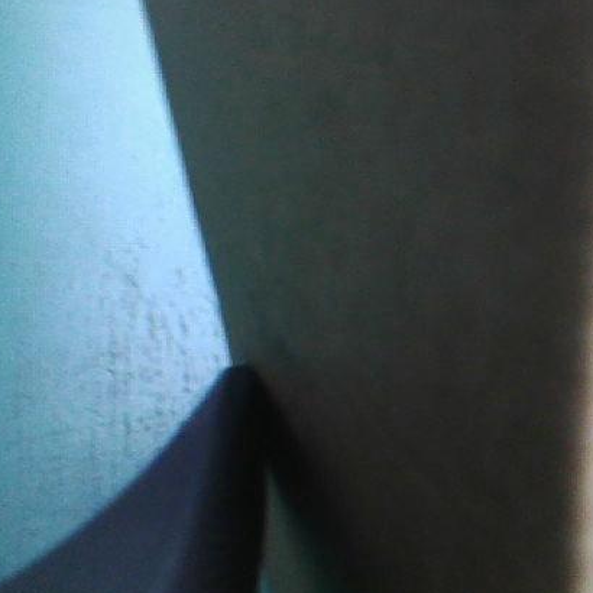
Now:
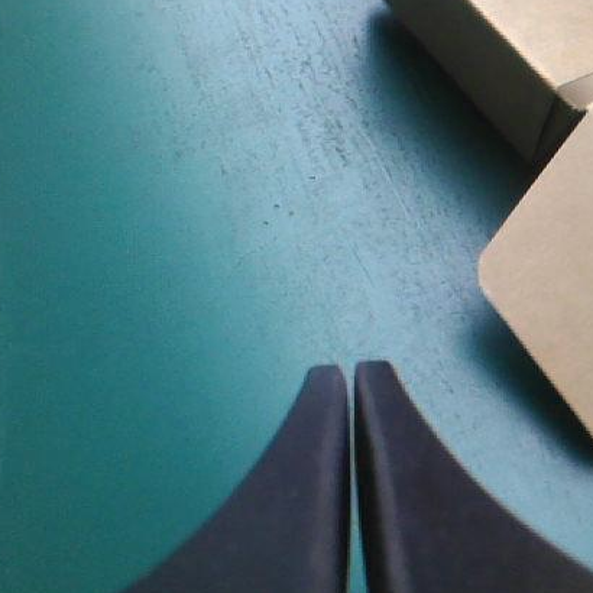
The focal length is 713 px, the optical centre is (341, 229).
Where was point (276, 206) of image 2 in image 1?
out of view
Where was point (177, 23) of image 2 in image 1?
[24, 298]
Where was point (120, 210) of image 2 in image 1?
out of view
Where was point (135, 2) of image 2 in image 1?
out of view
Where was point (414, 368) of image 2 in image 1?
out of view
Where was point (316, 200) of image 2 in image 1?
out of view
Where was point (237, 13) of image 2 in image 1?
[116, 310]
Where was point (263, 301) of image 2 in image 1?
out of view
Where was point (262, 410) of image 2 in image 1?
out of view
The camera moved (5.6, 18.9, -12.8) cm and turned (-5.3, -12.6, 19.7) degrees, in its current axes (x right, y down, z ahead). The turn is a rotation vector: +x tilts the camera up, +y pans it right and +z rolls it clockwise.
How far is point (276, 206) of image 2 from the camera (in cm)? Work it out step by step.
Same point in image 1: out of view, so can't triangulate
Depth by eye ~ 45.1 cm
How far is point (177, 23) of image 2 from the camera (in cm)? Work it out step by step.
Same point in image 1: (24, 298)
Lens distortion: small
Corrected for the turn = (24, 298) rotated by (5.3, 12.6, -19.7) degrees = (224, 300)
Parallax in y = 300 - 23 = 277 px
Pixels from centre = 300 - 229 = 71 px
Depth = (focal length * move down - pixels from centre * move ahead) / parallax = (713 * 18.9 - 71 * (-12.8)) / 277 = (13475.7 - (-908.8)) / 277 = 14384.5 / 277 = 51.9 cm
